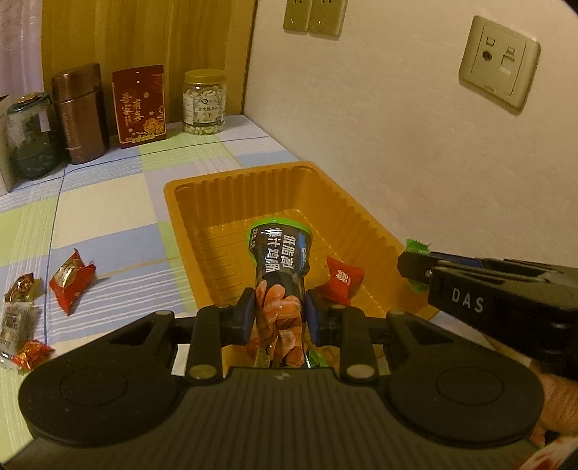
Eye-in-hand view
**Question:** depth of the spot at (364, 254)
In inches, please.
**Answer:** 12.2 inches.

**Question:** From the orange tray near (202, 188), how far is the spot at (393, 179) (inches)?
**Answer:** 10.1 inches.

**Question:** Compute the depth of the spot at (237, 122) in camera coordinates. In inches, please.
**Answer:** 24.9 inches.

